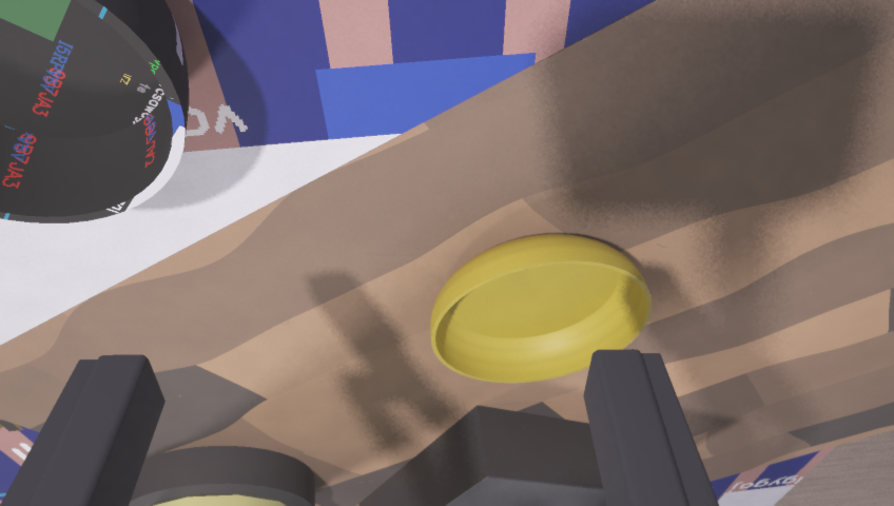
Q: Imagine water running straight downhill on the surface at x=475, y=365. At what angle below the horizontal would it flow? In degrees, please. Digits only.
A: 83
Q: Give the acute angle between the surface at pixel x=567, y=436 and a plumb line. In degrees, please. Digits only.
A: 0
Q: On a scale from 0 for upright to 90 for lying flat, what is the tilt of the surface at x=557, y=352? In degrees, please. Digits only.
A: 21
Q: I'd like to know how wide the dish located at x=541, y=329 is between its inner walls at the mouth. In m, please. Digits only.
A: 0.070
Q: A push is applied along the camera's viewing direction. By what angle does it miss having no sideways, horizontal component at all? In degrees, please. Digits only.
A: 52
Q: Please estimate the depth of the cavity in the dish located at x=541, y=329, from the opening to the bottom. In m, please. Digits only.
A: 0.015
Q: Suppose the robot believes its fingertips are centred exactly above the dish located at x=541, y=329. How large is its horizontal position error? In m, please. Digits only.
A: 0.099
